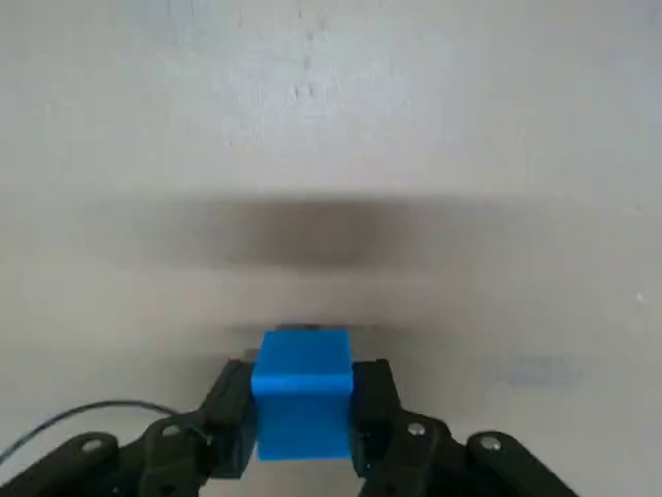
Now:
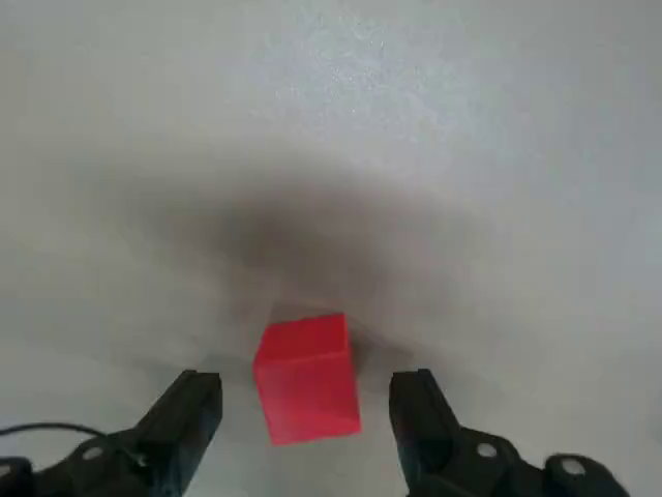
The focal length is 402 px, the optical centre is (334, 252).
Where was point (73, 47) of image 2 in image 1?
out of view
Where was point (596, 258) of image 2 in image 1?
[14, 187]
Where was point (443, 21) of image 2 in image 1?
out of view
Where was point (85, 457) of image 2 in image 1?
on the gripper
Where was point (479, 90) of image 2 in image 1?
out of view
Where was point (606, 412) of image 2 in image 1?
[138, 333]
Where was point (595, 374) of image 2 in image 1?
[98, 299]
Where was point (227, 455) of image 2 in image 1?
out of view
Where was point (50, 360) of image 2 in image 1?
out of view
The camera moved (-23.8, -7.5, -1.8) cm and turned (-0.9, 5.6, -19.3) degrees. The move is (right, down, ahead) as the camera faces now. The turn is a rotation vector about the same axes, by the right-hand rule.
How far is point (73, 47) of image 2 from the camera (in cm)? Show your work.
Same point in image 1: out of view, so can't triangulate
Depth by eye ≈ 14.3 cm
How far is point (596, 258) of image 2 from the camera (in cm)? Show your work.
Same point in image 1: (14, 187)
Lens distortion: small
Corrected for the turn = (14, 187) rotated by (0.9, -5.6, 19.3) degrees = (-11, 56)
Parallax in x = -11 - 596 = -607 px
Pixels from centre = -11 - 334 = -345 px
Depth = (focal length × move right - pixels from centre × move ahead) / parallax = (402 × (-23.8) - (-345) × (-1.8)) / (-607) = (-9567.6 - 621) / (-607) = -10188.6 / (-607) = 16.8 cm
